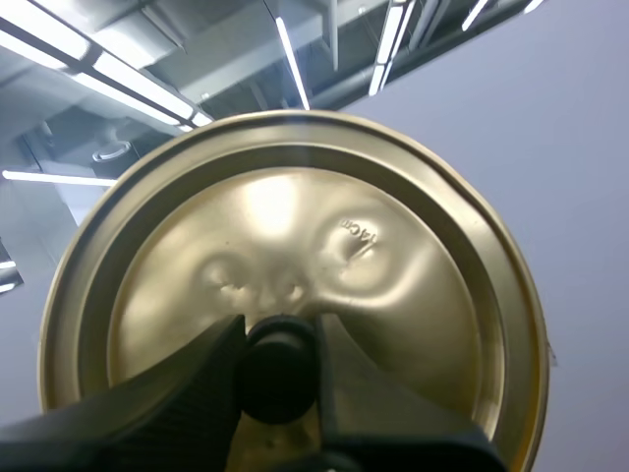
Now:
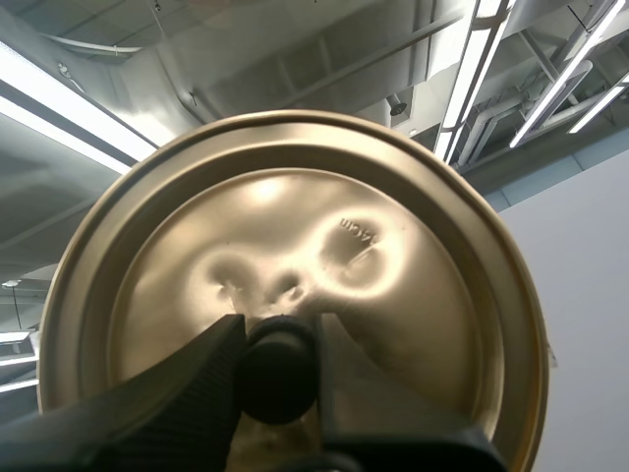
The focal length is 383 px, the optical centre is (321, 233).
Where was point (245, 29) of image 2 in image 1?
out of view
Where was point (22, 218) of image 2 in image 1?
out of view
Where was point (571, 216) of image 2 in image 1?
[517, 65]
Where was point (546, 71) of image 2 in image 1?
out of view
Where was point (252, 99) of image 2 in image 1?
out of view
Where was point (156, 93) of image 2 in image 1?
out of view
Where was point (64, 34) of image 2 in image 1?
out of view
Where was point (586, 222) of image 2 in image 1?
[532, 71]
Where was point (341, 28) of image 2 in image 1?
out of view
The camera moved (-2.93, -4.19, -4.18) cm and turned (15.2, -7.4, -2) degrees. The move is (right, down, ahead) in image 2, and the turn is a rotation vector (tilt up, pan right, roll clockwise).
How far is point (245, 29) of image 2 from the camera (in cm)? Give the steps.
Match in image 1: out of view, so can't triangulate
Depth ~ 160.8 cm
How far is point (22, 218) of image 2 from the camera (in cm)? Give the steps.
Match in image 1: out of view, so can't triangulate
Depth ~ 220.2 cm
